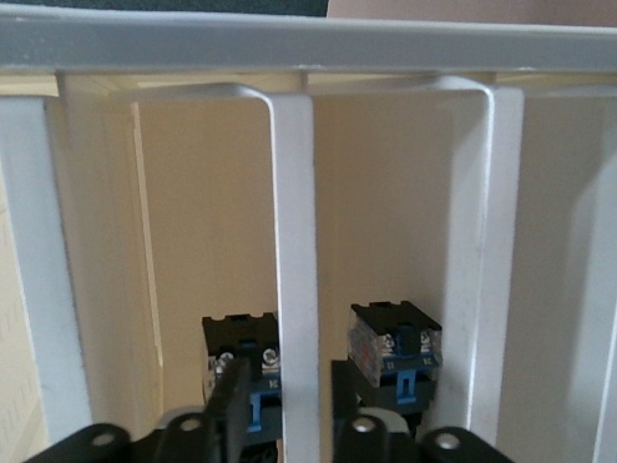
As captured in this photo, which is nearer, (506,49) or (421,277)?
(506,49)

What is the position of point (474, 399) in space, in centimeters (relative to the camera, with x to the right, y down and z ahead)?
(5.9, 6.0, 17.1)

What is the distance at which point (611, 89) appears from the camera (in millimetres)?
166

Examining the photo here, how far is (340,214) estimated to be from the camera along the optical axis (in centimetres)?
27.7

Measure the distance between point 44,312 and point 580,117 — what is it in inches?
7.96

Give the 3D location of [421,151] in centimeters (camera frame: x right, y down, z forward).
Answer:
(4.6, -3.2, 19.4)

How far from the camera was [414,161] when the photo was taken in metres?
0.20

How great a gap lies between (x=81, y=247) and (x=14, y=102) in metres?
0.04

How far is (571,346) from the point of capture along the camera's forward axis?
8.42 inches

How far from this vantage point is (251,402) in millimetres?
172

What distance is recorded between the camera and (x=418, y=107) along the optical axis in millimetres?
194

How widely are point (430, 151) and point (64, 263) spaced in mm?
133

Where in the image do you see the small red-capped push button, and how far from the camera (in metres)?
(267, 421), 0.177 metres

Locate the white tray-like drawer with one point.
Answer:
[294,331]

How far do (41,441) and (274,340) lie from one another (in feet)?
0.75

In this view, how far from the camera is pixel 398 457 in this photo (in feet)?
0.37

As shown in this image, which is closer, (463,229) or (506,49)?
(506,49)

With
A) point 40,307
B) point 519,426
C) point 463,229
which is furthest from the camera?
point 519,426

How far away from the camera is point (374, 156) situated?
237mm
